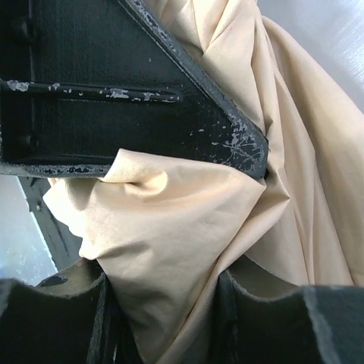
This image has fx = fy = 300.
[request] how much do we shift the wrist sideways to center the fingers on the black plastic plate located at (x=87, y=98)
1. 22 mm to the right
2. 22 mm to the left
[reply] 2
